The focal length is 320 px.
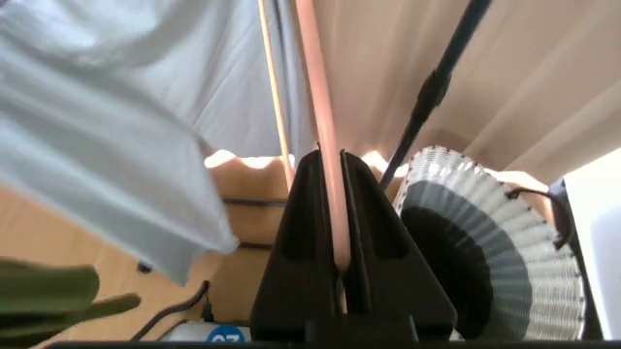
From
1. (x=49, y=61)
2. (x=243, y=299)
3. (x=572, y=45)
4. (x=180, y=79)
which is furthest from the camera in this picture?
(x=243, y=299)

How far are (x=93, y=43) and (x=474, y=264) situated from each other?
39.49 inches

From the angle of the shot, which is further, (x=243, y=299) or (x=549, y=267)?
(x=243, y=299)

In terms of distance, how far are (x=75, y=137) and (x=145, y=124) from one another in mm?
88

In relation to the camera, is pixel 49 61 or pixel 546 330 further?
pixel 546 330

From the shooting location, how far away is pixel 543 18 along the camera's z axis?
60.3 cm

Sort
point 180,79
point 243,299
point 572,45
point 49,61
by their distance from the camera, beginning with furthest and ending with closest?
point 243,299
point 572,45
point 180,79
point 49,61

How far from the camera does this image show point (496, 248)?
82.6 cm

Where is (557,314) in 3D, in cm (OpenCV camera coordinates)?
(52.0, 29.0, 65.0)

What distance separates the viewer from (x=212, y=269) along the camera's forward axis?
3.411 feet

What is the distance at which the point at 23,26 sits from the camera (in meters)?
0.276

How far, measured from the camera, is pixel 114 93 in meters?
0.379

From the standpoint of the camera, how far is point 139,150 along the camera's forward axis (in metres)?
0.460

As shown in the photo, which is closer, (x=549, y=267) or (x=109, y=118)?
(x=109, y=118)

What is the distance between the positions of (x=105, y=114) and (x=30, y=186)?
128 mm

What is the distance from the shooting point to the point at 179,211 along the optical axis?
609mm

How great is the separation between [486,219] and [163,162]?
2.495 feet

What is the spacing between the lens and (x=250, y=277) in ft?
3.389

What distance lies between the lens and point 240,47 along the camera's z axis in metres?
0.457

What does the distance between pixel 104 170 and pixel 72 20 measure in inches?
7.81

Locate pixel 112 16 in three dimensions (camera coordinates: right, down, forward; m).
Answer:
(-0.192, -0.156, 0.305)

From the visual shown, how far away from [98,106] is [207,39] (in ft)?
0.510

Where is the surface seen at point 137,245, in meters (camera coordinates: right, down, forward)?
(-0.329, 0.135, 0.604)
